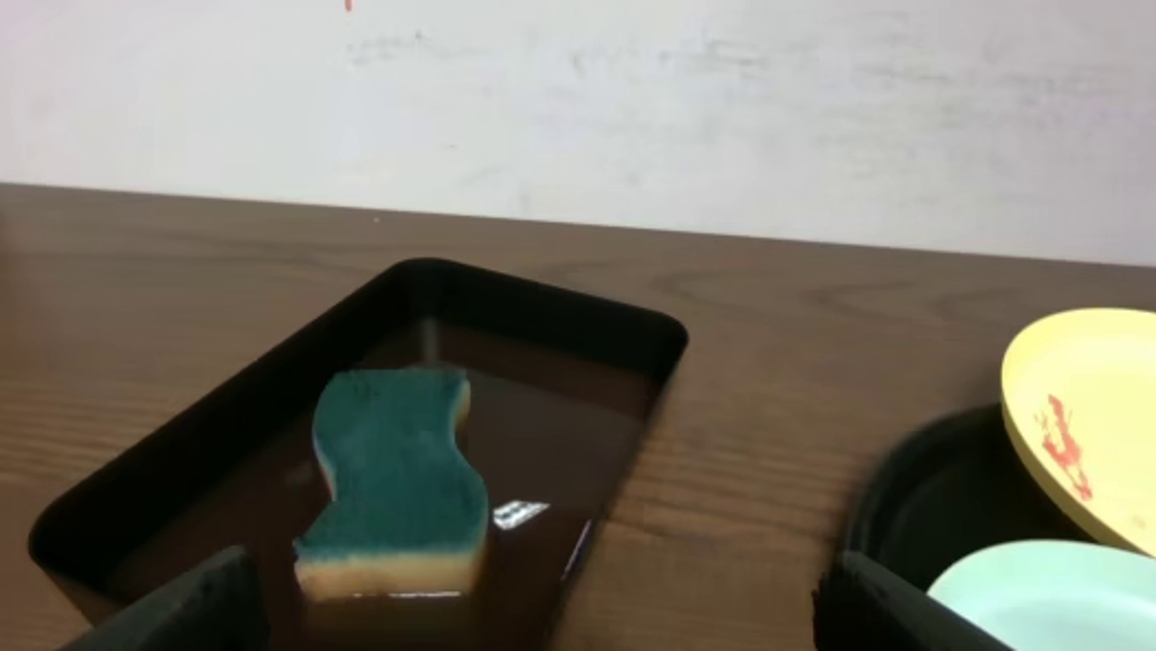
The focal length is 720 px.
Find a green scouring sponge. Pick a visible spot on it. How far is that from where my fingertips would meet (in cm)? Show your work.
Where the fingertips would meet: at (537, 589), depth ≈ 9.5 cm
Green scouring sponge: at (394, 542), depth ≈ 27.2 cm
Forward = object depth - fingertip depth = 27.2 - 9.5 = 17.7 cm
Right of the fingertips ≈ -5.7 cm
Down from the fingertips ≈ 4.5 cm
Straight-line distance = √(forward² + right² + down²) = √(17.7² + (-5.7)² + 4.5²) = 19.1 cm
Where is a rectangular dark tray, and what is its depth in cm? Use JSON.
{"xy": [565, 355], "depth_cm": 43.3}
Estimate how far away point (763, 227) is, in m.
0.604
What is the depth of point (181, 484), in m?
0.312
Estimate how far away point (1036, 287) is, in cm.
55.2
